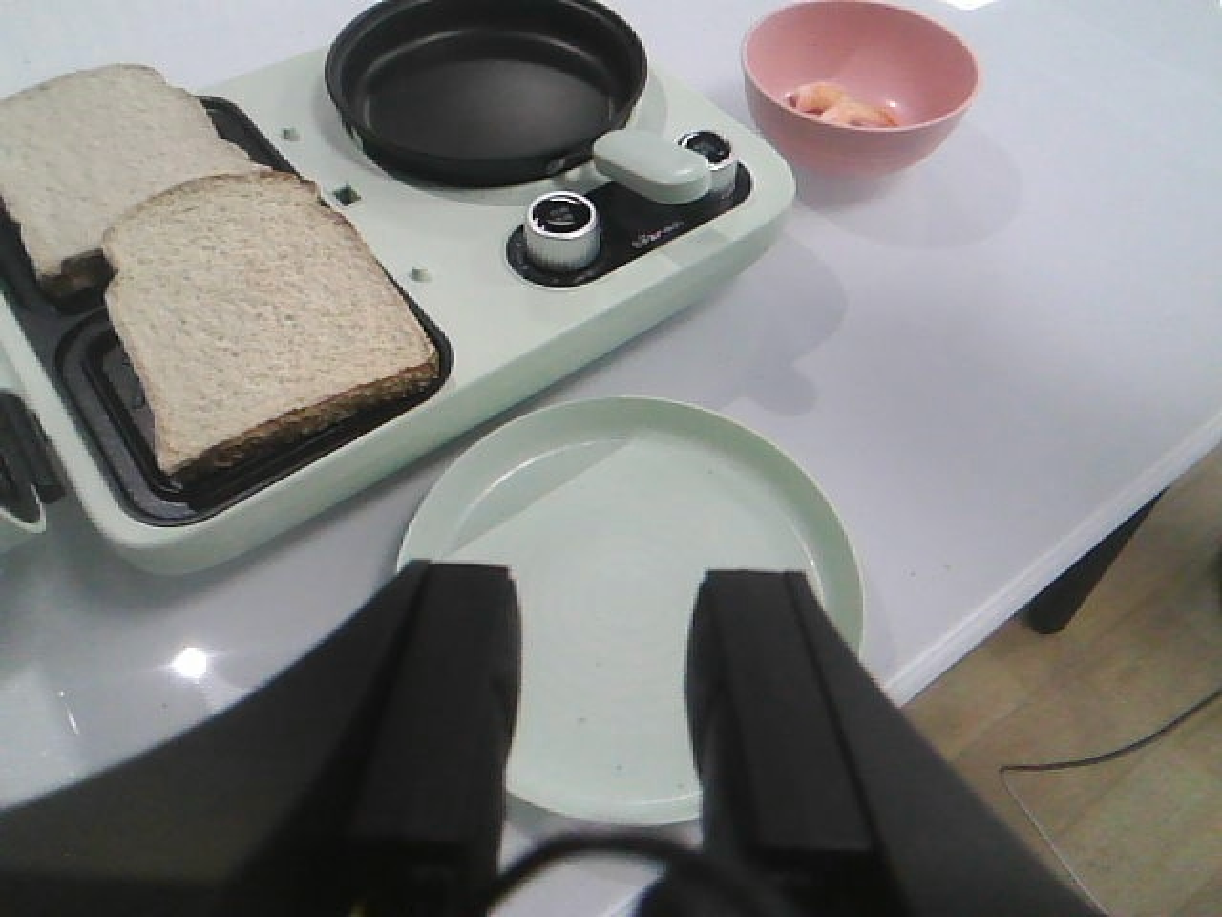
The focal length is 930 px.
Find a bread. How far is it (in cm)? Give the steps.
Pixel: (260, 323)
Edges: (129, 354), (373, 259)
Size in pixels = sqrt((373 - 129)^2 + (354 - 259)^2) = 262 px
Actual size: about 10.1 cm
Distance = focal length * actual size / size in pixels = 930 * 10.1 / 262 = 35.9 cm
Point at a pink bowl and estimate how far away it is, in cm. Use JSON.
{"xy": [898, 62], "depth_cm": 57.7}
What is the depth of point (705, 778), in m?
0.095
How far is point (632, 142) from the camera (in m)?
0.421
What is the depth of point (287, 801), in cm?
6.7
